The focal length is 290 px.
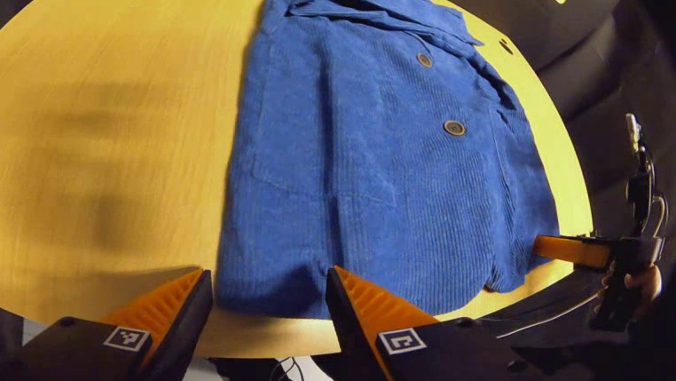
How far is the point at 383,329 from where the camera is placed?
9.4 centimetres

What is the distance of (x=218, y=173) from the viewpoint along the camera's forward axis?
166mm

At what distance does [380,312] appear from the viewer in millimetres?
107

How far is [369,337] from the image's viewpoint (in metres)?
0.090

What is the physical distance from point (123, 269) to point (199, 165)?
0.295 ft

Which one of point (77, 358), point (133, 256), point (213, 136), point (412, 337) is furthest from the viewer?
point (213, 136)

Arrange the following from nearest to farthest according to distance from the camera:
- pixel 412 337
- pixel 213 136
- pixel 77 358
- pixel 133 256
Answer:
1. pixel 77 358
2. pixel 412 337
3. pixel 133 256
4. pixel 213 136

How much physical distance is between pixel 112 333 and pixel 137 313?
0.024 meters

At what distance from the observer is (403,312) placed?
107 millimetres

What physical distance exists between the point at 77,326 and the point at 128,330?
0.020 metres

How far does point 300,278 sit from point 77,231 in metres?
0.144

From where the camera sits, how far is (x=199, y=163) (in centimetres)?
16.3

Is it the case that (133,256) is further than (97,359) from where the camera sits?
Yes

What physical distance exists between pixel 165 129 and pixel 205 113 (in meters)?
0.031

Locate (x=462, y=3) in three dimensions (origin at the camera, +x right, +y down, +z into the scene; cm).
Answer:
(35.4, -50.5, 51.5)

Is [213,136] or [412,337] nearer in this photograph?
[412,337]

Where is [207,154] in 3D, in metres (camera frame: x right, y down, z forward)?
(-0.083, -0.027, 0.167)

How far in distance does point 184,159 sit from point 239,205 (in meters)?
0.050

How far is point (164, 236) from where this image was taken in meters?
0.143

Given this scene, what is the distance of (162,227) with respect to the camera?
0.472ft

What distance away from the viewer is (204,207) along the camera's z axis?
15.8 cm

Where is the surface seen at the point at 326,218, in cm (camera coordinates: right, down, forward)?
(-0.7, 2.0, 17.8)

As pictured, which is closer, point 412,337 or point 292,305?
point 412,337
